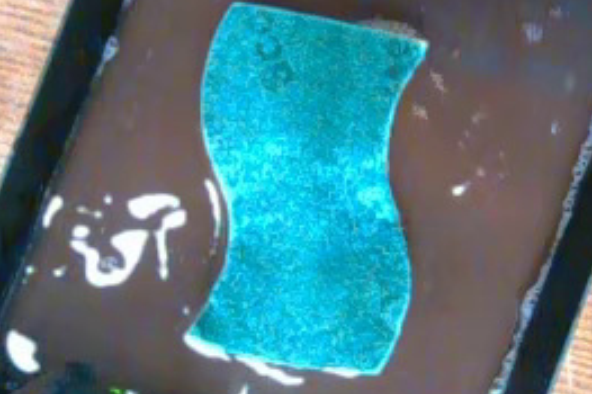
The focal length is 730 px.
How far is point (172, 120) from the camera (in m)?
0.257
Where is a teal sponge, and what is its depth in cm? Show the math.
Pixel: (307, 187)
Endpoints: (294, 369), (317, 16)
Span in pixels = √((317 - 294)² + (369 - 16)²) = 354 px
Physical span ≈ 12.7 cm
Distance from the camera = focal length · physical span / span in pixels = 730 · 12.7 / 354 = 26.2 cm
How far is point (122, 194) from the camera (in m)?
0.256
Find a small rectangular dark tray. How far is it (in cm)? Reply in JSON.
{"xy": [120, 34], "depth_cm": 25.5}
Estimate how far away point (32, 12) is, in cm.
26.0
